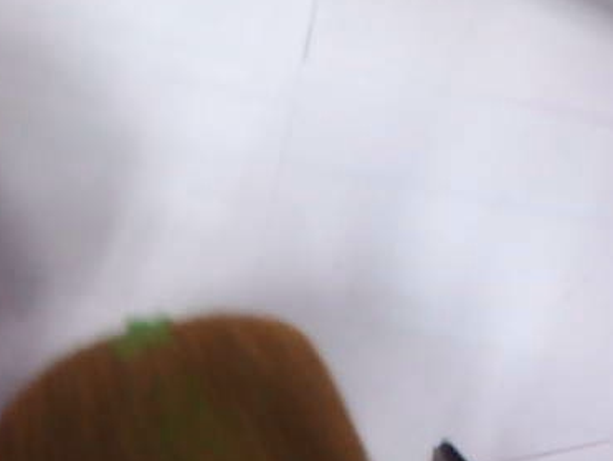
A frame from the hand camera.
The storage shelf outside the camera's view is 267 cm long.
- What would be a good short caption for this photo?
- Blurry brown shape against a pale surface
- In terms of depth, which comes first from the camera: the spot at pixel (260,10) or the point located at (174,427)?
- The point located at (174,427).
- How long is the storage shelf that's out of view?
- 267 cm
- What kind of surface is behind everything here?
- It's a plain whitish surface with a few faint thin lines on it.
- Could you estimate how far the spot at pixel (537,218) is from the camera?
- 5.7 inches.
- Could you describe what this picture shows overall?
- It's a blurry view of a pale, whitish surface crossed by a few faint thin lines. A brown rounded shape with a bright green patch on its upper edge fills the lower left. A small dark tip pokes in at the bottom edge, right of centre.
